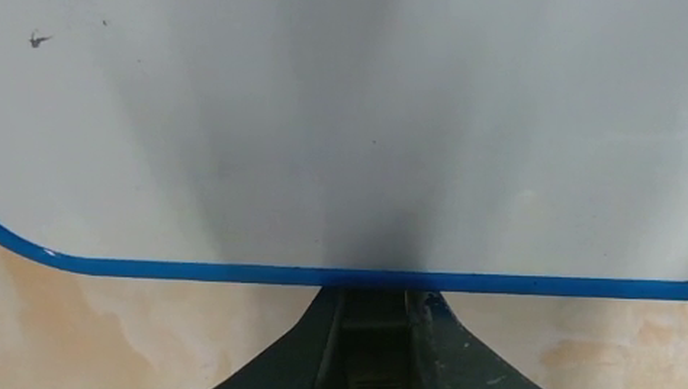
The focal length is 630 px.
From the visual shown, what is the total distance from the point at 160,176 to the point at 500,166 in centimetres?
7.0

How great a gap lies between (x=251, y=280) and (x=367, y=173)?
4.9cm

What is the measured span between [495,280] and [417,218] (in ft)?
0.089

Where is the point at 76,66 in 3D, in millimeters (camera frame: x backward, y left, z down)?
(-116, 48, -23)

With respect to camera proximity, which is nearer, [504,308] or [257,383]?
[257,383]

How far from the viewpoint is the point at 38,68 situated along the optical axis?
0.389ft

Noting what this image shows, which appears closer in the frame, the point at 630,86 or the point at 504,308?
the point at 630,86

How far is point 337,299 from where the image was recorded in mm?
126

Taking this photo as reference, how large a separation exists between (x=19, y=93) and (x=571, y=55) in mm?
102

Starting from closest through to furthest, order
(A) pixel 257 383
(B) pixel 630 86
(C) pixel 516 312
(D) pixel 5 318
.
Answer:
1. (A) pixel 257 383
2. (B) pixel 630 86
3. (C) pixel 516 312
4. (D) pixel 5 318

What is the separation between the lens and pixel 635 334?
0.141 m

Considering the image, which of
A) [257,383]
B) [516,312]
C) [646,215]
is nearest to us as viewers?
[257,383]

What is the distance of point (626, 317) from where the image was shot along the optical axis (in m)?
0.141

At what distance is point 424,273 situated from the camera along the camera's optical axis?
147 millimetres

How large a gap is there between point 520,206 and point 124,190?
85 mm

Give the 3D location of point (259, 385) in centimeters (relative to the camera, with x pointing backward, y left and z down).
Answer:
(-8.2, 1.1, 2.5)

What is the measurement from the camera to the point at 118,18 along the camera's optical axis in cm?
10.7

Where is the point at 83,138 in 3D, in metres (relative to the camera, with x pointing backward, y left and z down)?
(-0.130, 0.053, -0.011)

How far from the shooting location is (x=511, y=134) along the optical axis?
4.50 inches

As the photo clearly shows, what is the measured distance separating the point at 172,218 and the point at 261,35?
5.6cm

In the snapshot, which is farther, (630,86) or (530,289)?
(530,289)

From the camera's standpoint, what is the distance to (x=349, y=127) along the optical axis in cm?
11.8

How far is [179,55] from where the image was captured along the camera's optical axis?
0.111 metres
